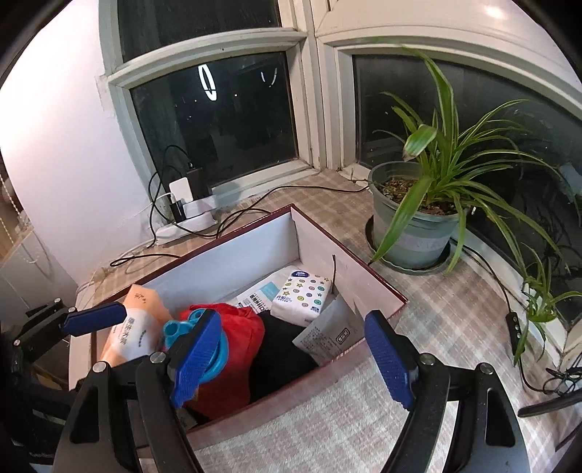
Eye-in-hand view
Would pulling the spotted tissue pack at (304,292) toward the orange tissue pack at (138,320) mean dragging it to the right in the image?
No
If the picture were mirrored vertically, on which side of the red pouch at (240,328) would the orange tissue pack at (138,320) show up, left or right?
Left
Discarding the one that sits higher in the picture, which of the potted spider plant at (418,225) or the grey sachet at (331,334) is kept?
The grey sachet
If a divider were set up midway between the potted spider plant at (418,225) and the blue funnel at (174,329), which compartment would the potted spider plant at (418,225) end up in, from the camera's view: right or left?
Right
